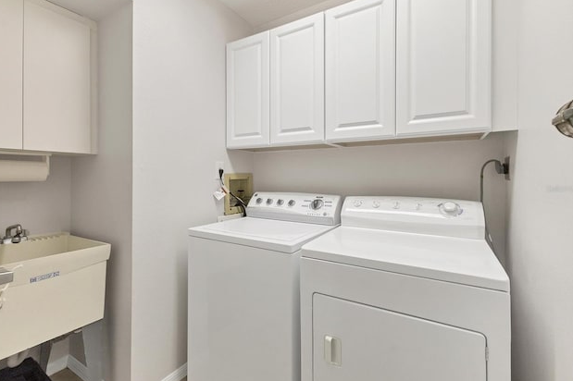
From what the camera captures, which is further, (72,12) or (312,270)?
(72,12)

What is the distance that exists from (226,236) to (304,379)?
2.41ft

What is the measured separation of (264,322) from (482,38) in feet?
5.35

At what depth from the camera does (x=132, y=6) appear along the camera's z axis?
1.42m

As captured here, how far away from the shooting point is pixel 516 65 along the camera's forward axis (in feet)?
3.85

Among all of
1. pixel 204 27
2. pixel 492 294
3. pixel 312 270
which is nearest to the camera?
pixel 492 294

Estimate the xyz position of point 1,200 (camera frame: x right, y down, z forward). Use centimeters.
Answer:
(-163, 6, 152)

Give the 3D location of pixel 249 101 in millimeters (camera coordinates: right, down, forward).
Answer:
(-264, -636, 1903)

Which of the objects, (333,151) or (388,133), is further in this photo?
(333,151)

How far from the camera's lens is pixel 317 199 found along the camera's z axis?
182cm

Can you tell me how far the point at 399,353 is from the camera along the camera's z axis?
0.97 meters

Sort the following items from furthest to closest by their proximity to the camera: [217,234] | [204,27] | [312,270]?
[204,27]
[217,234]
[312,270]

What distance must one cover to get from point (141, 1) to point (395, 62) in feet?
4.65

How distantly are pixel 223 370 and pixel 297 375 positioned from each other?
17.0 inches

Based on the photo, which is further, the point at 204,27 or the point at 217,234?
the point at 204,27

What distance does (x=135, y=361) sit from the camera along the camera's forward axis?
1.47 metres

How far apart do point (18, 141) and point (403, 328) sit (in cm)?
196

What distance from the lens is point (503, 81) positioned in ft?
3.97

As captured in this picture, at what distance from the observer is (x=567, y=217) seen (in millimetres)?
684

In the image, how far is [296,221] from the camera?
182cm

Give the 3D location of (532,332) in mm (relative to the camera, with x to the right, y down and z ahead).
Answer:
(882, 509, 978)

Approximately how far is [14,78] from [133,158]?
68 centimetres

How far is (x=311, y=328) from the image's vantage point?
1.14 meters
